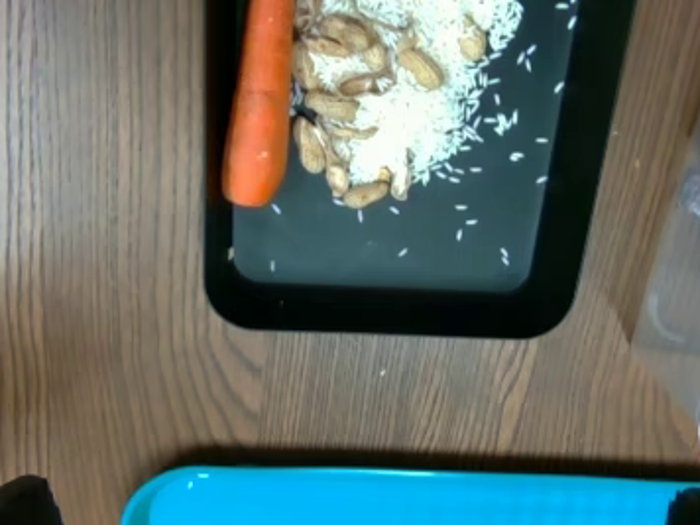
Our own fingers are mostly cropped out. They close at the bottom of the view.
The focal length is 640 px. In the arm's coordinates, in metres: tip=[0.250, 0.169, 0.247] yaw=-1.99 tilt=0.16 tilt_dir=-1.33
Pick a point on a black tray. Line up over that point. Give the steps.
Black tray: pixel (307, 268)
Going straight down, the gripper lands at: (304, 180)
Gap right in the image ≈ 0.001 m
Gap up in the image ≈ -0.050 m
Image right, in the arm's axes = (cos(yaw), sin(yaw)) = (cos(-1.99), sin(-1.99)) = (-0.407, -0.913)
Image up, in the arm's axes = (-sin(yaw), cos(yaw)) = (0.913, -0.407)
Move = gap right × image right + gap up × image up = 0.001 × (-0.407, -0.913) + (-0.050) × (0.913, -0.407) = (-0.046, 0.019) m
New position = tip + move = (0.250, 0.169) + (-0.046, 0.019) = (0.204, 0.188) m
Length of the move = √((-0.046)² + 0.019²) = 0.050 m
Lined up to begin with (within 0.02 m)? 0.050 ≥ 0.02, so no
